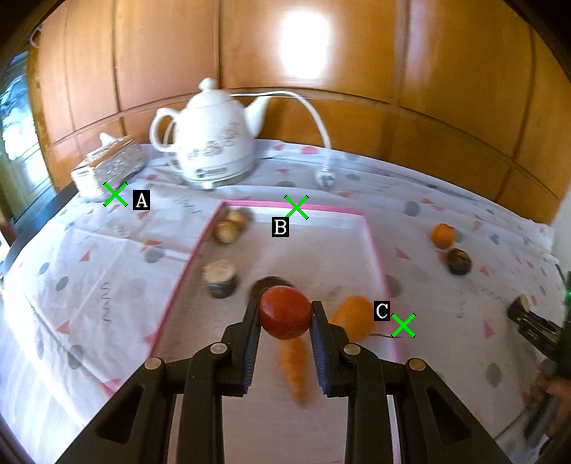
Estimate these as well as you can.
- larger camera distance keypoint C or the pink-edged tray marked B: pink-edged tray marked B
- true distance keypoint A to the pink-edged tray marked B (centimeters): 41.1
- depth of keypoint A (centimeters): 37.4
